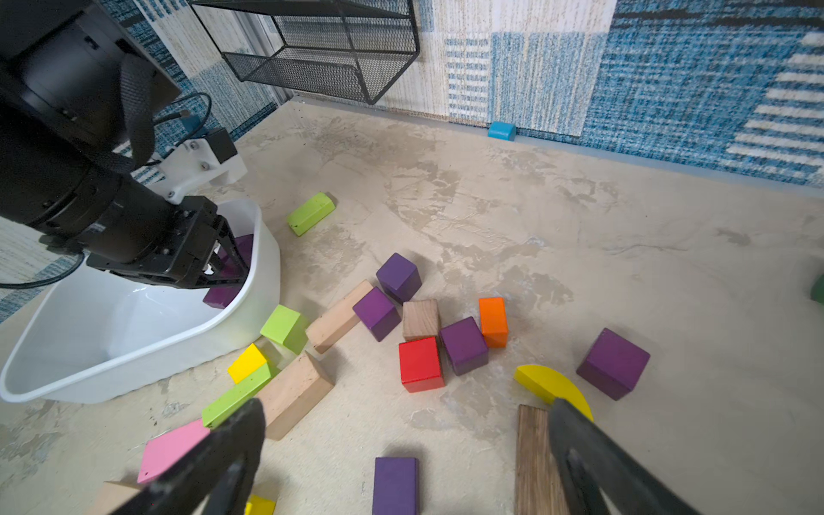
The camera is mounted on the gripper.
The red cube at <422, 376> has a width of 0.031m.
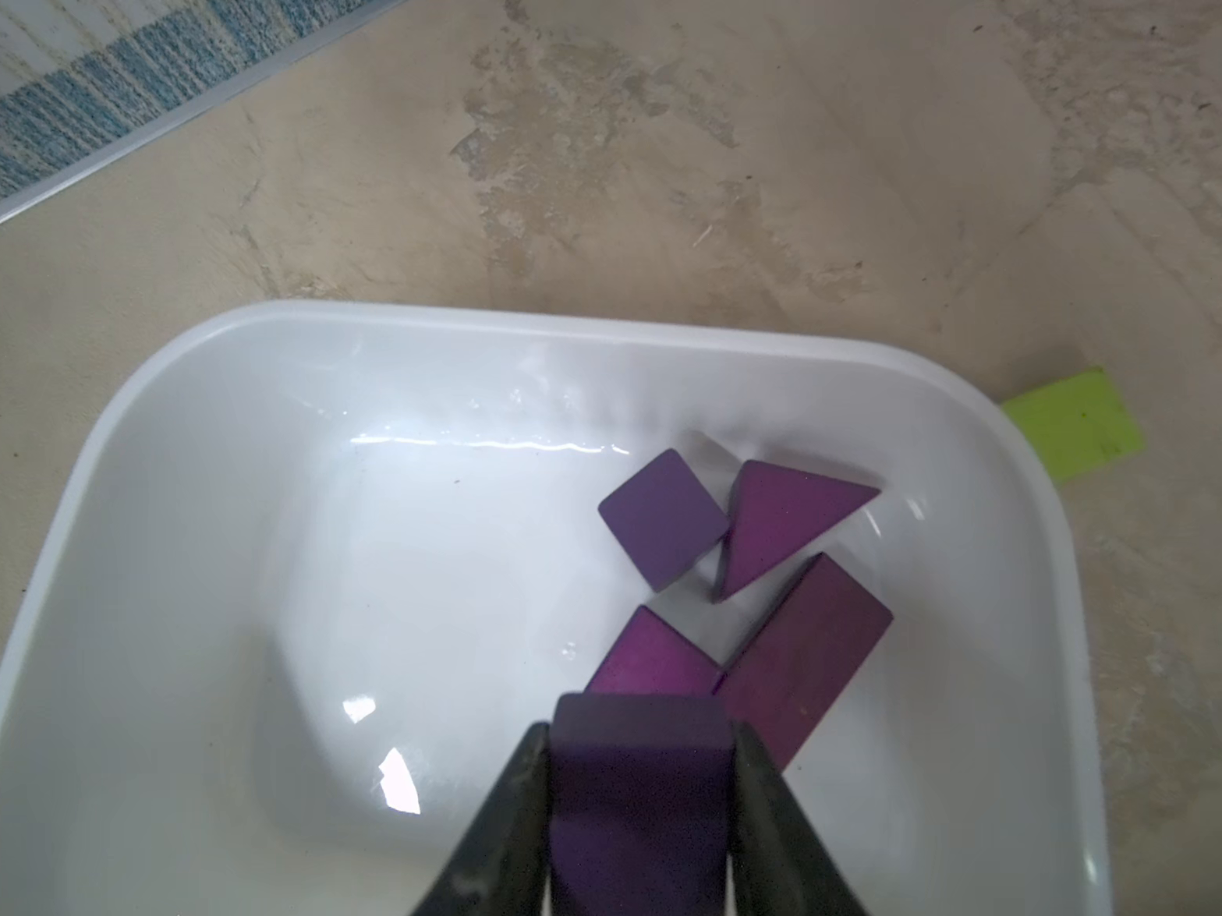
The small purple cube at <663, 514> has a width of 0.030m.
